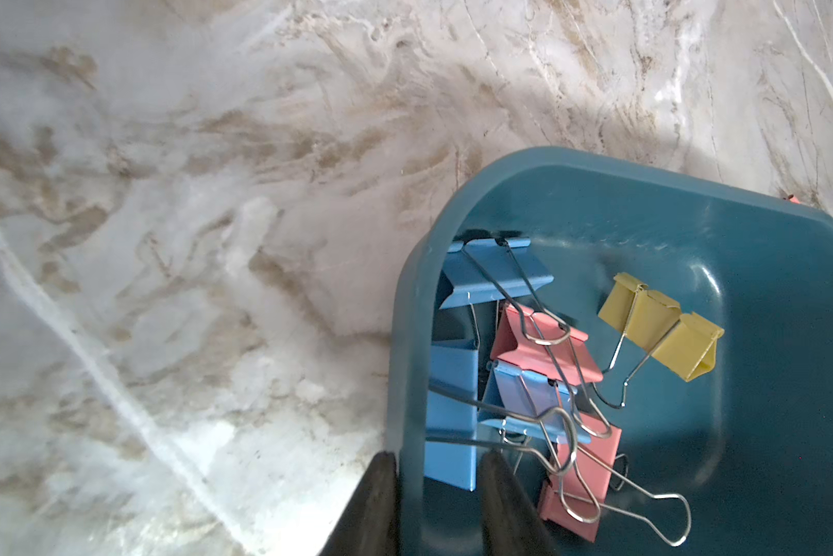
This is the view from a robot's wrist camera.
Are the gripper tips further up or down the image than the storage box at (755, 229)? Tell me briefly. The gripper tips are further down in the image.
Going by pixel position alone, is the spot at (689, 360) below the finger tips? No.
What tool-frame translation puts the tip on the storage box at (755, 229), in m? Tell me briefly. Move 0.16 m to the right, 0.03 m up and 0.10 m forward.
